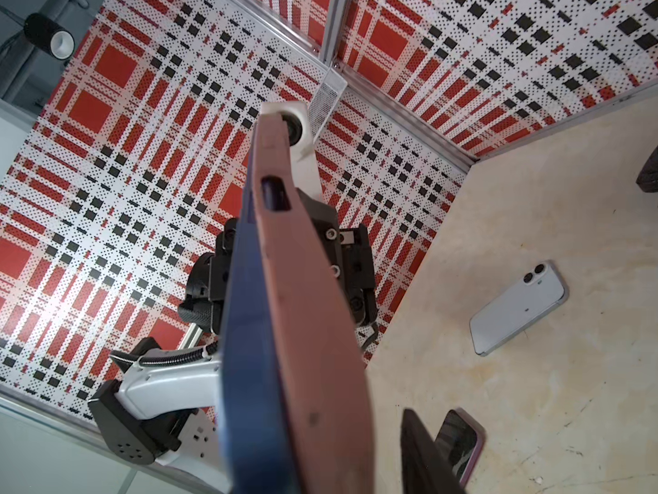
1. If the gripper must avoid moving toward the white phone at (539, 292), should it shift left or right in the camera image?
left
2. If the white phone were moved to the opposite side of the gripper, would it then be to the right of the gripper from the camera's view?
no
